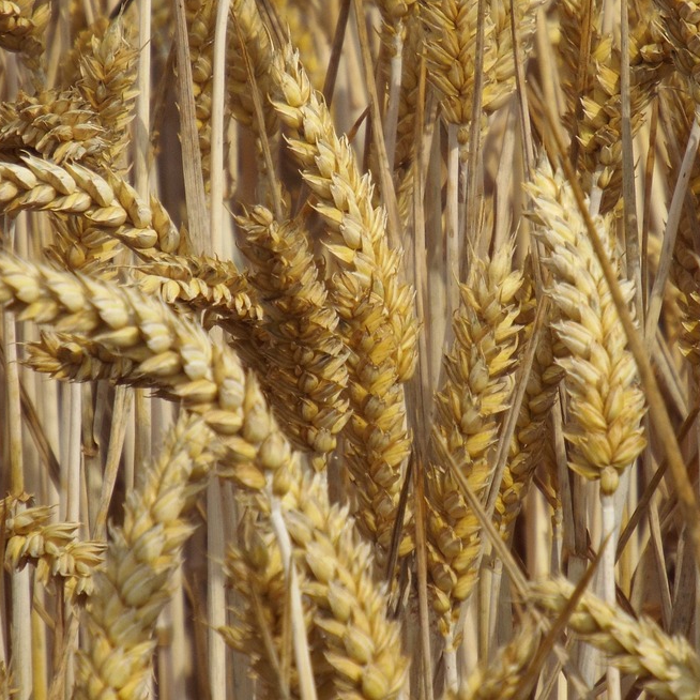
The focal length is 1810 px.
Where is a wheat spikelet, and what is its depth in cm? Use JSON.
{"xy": [356, 294], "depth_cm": 43.7}
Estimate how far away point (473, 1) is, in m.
0.48
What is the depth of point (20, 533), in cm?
46.0
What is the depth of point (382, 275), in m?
0.44
